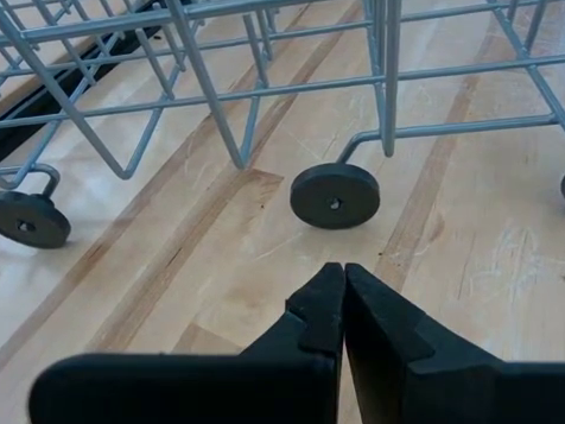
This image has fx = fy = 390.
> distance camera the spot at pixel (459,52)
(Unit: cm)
The depth is 28.2 centimeters.
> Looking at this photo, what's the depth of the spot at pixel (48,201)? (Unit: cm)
Around 22.7 centimeters.
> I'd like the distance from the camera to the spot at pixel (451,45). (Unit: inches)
11.4 inches from the camera.
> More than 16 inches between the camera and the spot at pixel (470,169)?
nope
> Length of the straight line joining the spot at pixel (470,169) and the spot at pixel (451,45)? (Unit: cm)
It's about 12.7 centimeters.
